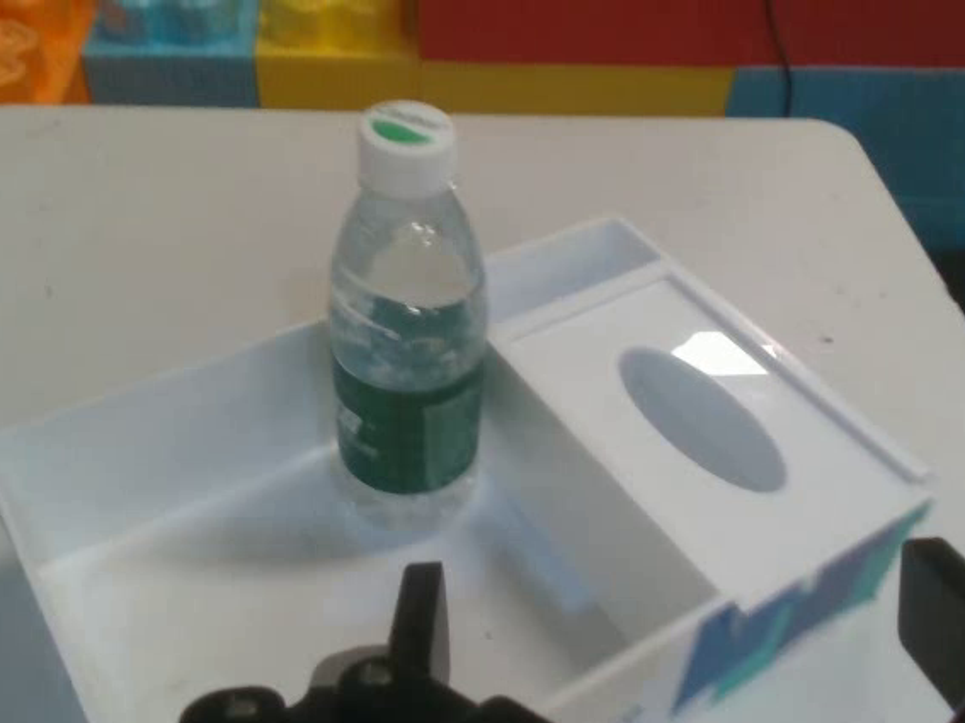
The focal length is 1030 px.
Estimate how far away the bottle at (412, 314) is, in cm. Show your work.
True span ≈ 5.7 cm
Endpoints: (331, 314), (485, 314)
Span in pixels = 485 - 331 = 154 px
Distance = focal length × true span / span in pixels = 1030 × 5.7 / 154 = 38.1 cm
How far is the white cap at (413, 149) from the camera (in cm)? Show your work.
True span ≈ 3.1 cm
Endpoints: (359, 149), (455, 149)
Span in pixels = 455 - 359 = 96 px
Distance = focal length × true span / span in pixels = 1030 × 3.1 / 96 = 33.3 cm
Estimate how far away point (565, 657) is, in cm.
41.4
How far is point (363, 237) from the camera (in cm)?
35.6
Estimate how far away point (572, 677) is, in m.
0.41
